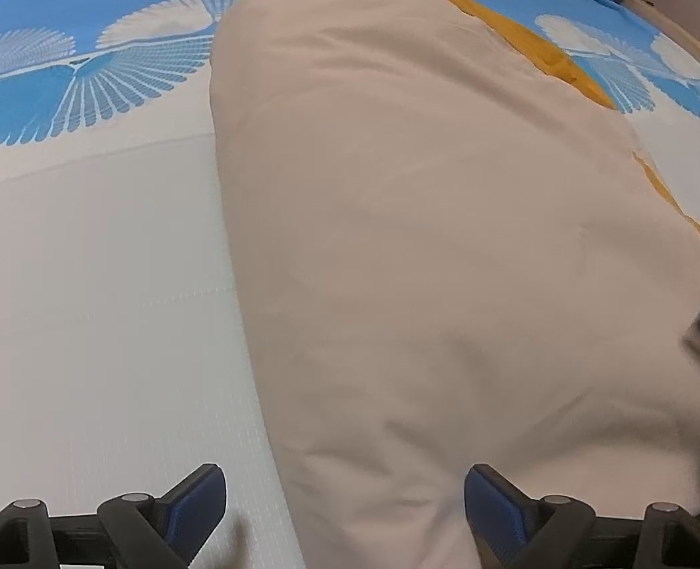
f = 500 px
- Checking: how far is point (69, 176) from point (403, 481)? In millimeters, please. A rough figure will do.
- 290mm
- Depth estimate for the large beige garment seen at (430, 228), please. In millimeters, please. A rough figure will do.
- 168mm
